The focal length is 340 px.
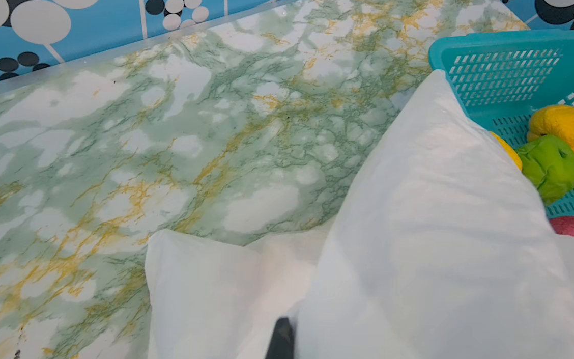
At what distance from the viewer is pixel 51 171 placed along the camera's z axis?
0.347 m

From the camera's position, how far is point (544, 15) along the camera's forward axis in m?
0.581

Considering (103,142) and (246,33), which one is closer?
(103,142)

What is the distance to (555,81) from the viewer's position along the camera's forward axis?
1.446ft

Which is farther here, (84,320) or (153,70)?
(153,70)

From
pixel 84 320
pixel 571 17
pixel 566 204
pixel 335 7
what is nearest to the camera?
pixel 84 320

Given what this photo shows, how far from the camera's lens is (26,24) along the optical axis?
1.185 ft

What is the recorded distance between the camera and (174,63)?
417 mm

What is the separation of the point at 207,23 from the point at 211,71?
91mm

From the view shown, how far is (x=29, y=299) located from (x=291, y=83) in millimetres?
333

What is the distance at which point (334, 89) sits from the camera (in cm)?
43.9

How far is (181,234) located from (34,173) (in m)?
0.163

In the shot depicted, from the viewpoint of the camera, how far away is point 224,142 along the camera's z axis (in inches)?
15.24

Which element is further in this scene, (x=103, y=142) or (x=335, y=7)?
(x=335, y=7)

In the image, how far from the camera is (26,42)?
1.241 feet

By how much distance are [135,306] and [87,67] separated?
26.2cm

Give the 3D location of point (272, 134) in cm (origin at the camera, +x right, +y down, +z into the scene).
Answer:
(-1.6, -5.2, 40.0)

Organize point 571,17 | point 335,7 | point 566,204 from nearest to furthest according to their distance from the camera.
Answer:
point 566,204, point 335,7, point 571,17

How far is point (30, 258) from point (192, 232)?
0.458 feet

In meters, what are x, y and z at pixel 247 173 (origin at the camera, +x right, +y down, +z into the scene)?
(-0.042, -0.008, 0.378)

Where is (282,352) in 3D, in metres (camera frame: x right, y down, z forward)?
(-0.001, 0.035, 0.079)

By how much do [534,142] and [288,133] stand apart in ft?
0.893

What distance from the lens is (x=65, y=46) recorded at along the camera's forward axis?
404 mm
